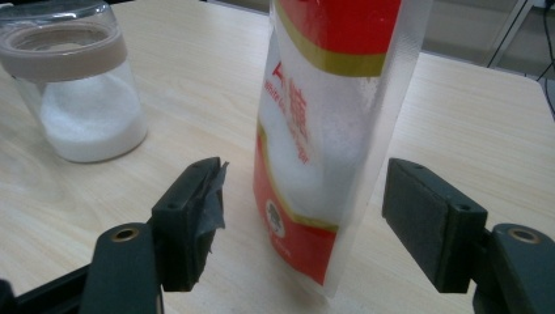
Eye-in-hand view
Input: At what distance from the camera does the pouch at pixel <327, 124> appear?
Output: 9.8 cm
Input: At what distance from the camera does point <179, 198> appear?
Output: 7.3 cm
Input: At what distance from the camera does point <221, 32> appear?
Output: 50.9 cm
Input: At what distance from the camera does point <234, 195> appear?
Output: 21.9 cm
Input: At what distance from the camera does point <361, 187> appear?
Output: 10.8 cm
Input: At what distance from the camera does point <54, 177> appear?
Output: 22.5 cm
